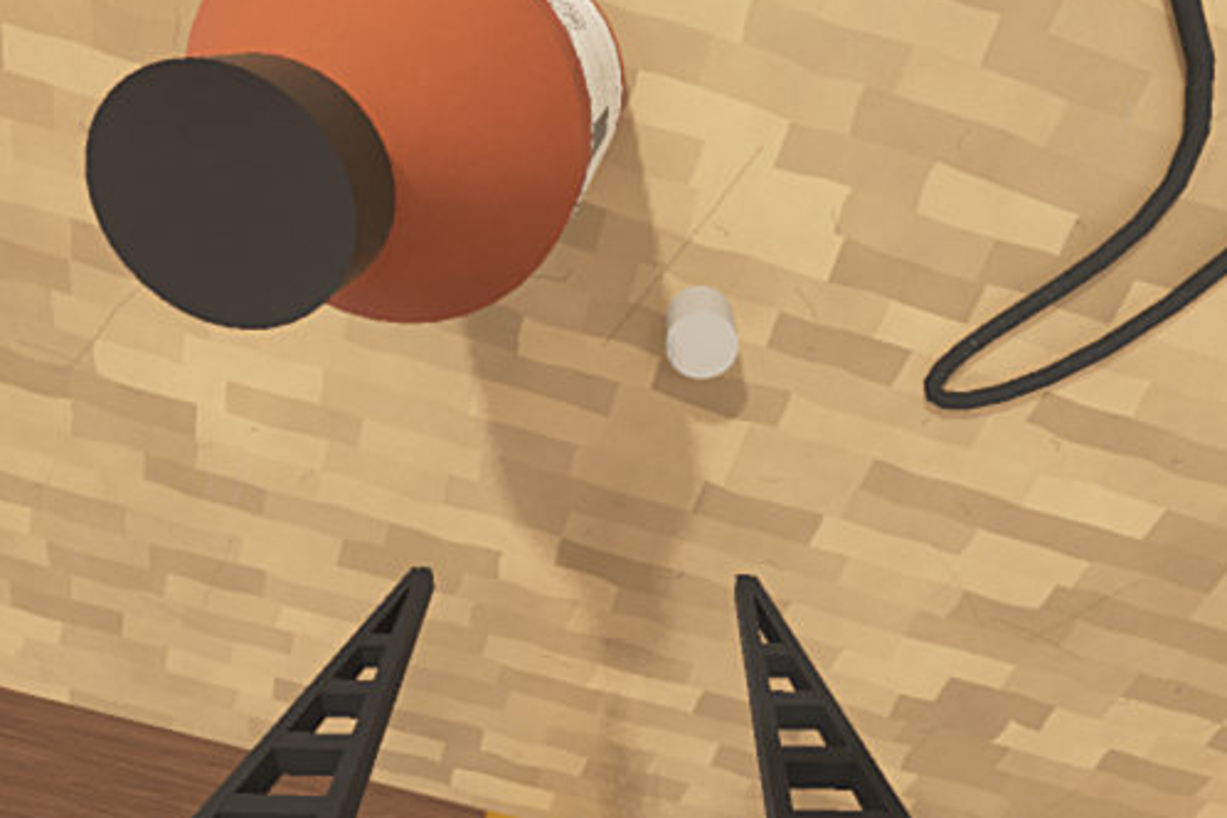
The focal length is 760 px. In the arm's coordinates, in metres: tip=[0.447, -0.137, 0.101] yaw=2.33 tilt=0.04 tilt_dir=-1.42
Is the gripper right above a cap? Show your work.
Cap: pixel (700, 333)
Going straight down, the gripper lands at: (622, 338)
Error right in the picture ≈ 0.027 m
Error up in the picture ≈ 0.013 m
Picture right, in the arm's axes = (cos(yaw), sin(yaw)) = (cos(2.33), sin(2.33)) = (-0.688, 0.725)
Picture up, in the arm's axes = (-sin(yaw), cos(yaw)) = (-0.725, -0.688)
Move = error right * picture right + error up * picture up = 0.027 * (-0.688, 0.725) + 0.013 * (-0.725, -0.688) = (-0.028, 0.011) m
Goal = tip + move = (0.447, -0.137) + (-0.028, 0.011) = (0.419, -0.126) m
Length of the move = sqrt((-0.028)^2 + 0.011^2) = 0.030 m
Lined up (within 0.02 m)? 0.030 >= 0.02, so no
